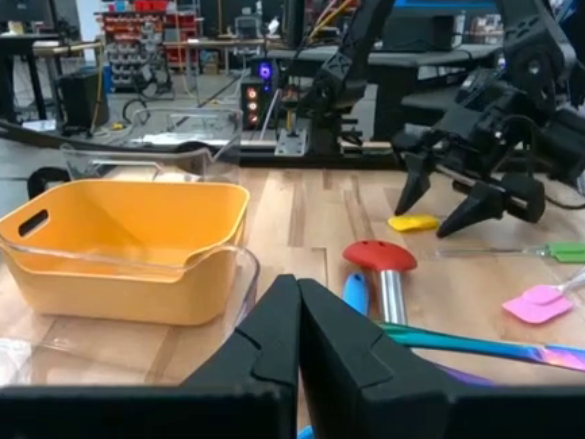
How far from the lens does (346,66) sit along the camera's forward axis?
2.154ft

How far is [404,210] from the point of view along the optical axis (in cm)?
56.2

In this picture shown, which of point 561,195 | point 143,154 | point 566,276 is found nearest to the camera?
point 566,276

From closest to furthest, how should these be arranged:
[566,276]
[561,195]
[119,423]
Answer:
1. [119,423]
2. [566,276]
3. [561,195]

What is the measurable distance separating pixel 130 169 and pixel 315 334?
563mm

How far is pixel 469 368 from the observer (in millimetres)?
325

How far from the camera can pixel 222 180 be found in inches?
25.29

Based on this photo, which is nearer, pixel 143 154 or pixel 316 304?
pixel 316 304

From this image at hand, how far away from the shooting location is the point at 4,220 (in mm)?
365

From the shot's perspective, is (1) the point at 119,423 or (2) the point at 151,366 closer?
(1) the point at 119,423

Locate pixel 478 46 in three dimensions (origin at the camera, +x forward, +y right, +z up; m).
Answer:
(1.259, 0.517, 0.483)

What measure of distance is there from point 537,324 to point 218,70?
442.8 centimetres

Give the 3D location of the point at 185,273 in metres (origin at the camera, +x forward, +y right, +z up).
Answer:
(0.326, -0.081, -0.041)

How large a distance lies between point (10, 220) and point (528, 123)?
54.0 cm

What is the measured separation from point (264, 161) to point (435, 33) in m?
0.736

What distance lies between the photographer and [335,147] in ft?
2.419

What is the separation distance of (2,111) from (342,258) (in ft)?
12.978

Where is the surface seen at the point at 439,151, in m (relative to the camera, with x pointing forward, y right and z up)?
(0.543, 0.176, 0.082)

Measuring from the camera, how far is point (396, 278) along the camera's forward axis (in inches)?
14.33

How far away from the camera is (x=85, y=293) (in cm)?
34.4

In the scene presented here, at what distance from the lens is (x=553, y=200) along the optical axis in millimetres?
622

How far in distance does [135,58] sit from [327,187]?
427.5 centimetres
